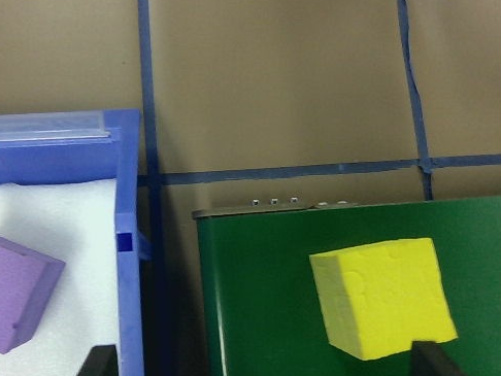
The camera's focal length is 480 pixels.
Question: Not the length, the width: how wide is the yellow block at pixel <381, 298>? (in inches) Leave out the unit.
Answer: 3

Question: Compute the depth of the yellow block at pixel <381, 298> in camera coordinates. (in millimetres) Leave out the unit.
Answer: 286

